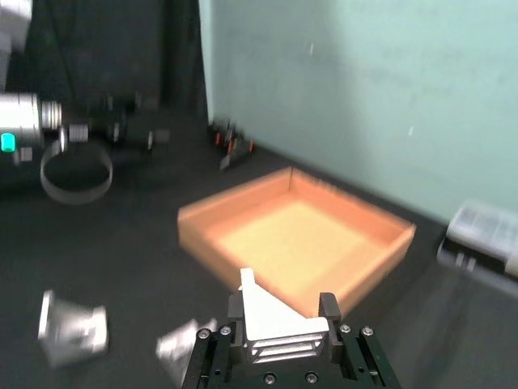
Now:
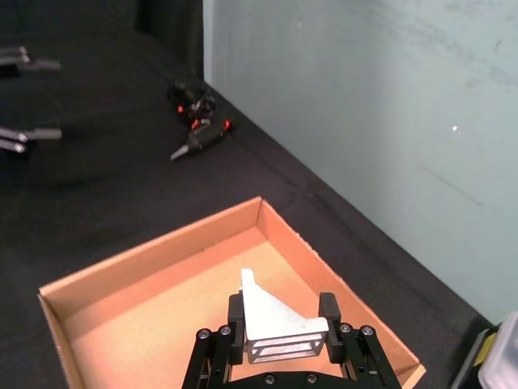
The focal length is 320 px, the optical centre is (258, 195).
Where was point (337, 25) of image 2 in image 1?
[312, 79]
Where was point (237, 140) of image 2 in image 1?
[260, 155]
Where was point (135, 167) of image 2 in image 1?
[197, 173]
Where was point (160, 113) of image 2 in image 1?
[202, 146]
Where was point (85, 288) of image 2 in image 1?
[198, 219]
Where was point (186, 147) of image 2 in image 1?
[228, 157]
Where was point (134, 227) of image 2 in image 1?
hidden
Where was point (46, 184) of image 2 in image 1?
[144, 186]
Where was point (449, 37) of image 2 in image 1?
[390, 72]
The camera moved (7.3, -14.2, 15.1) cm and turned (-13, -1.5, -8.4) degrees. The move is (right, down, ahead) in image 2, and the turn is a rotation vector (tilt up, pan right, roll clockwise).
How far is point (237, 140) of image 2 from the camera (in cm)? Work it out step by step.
In image 1: (260, 155)
Lens distortion: small
Corrected for the turn = (260, 155) rotated by (13, 1.5, 8.4) degrees = (280, 79)
Parallax in y = 79 − 140 = -61 px
Pixels from centre = 79 − 195 = -116 px
Depth = (focal length × move down − pixels from centre × move ahead) / parallax = (320 × (-14.2) − (-116) × 15.1) / (-61) = (-4544 − (-1751.6)) / (-61) = -2792.4 / (-61) = 45.8 cm
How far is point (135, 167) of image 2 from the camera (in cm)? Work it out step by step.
In image 1: (197, 173)
Lens distortion: small
Corrected for the turn = (197, 173) rotated by (13, 1.5, 8.4) degrees = (213, 89)
Parallax in x = 213 − 135 = 78 px
Pixels from centre = 213 − 258 = -45 px
Depth = (focal length × move right − pixels from centre × move ahead) / parallax = (320 × 7.3 − (-45) × 15.1) / 78 = (2336 − (-679.5)) / 78 = 3015.5 / 78 = 38.7 cm
